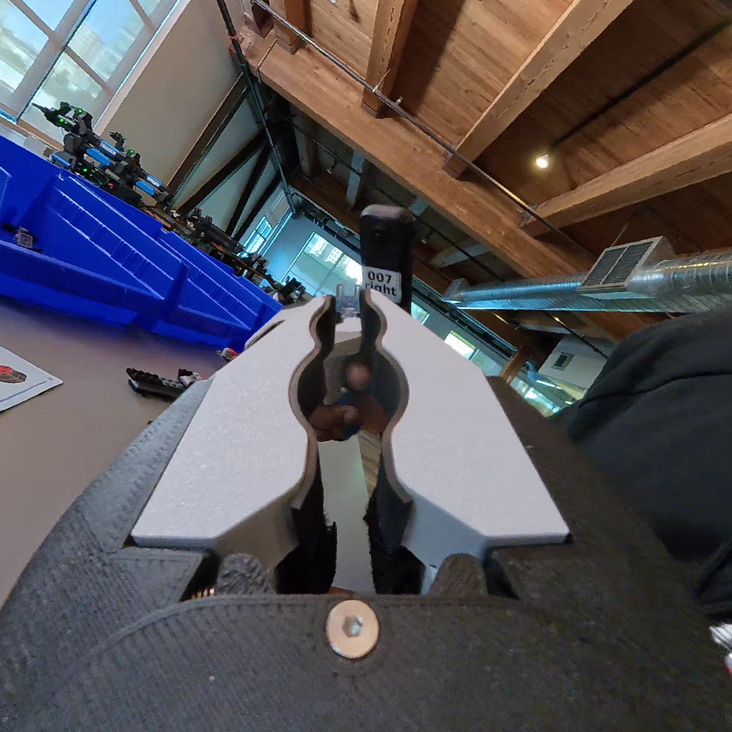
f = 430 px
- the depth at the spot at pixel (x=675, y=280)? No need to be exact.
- 302 centimetres
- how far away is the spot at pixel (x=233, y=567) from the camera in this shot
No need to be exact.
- 6 centimetres
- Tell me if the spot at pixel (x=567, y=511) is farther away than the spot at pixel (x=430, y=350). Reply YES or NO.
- NO
